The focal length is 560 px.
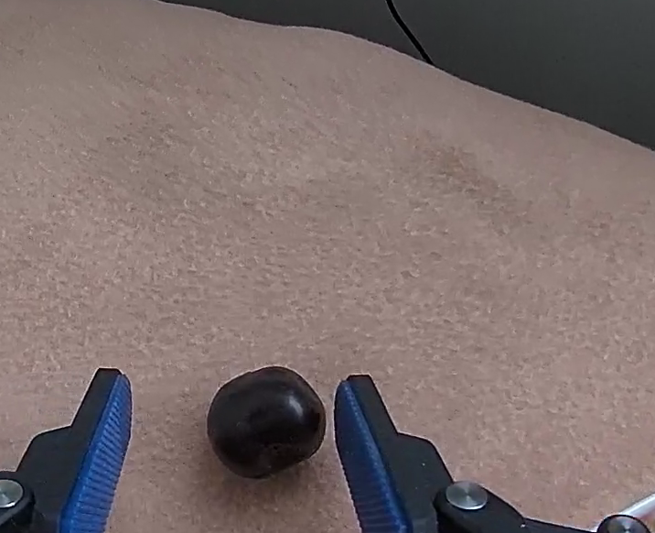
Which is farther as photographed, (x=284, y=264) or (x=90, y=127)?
(x=90, y=127)

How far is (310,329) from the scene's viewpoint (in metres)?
0.151

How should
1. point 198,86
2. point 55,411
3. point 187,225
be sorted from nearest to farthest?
1. point 55,411
2. point 187,225
3. point 198,86

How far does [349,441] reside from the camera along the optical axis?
0.108 m

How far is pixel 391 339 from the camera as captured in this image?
149 mm

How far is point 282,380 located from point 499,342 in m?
0.060

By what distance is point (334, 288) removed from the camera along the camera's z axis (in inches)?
6.13

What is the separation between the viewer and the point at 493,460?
0.441ft

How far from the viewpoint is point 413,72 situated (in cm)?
18.5

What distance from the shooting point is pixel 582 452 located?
13.3 cm

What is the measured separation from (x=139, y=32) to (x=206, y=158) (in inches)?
2.94

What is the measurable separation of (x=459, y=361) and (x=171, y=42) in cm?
15.4

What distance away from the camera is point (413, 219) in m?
0.162

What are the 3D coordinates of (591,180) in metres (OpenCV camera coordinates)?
(0.085, -0.026, 0.165)

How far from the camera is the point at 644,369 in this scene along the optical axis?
140 mm

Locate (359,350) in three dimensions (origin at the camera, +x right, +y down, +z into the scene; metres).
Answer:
(0.009, 0.022, 0.148)

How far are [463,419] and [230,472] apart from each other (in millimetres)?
61

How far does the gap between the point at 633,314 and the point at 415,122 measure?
0.090 meters

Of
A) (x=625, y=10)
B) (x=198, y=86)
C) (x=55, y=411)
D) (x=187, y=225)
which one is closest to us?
(x=55, y=411)

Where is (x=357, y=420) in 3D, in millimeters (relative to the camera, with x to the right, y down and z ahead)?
(6, 29, 104)

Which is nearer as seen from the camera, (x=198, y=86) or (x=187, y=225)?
(x=187, y=225)

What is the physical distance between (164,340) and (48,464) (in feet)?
0.237

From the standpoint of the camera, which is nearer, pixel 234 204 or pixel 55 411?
pixel 55 411
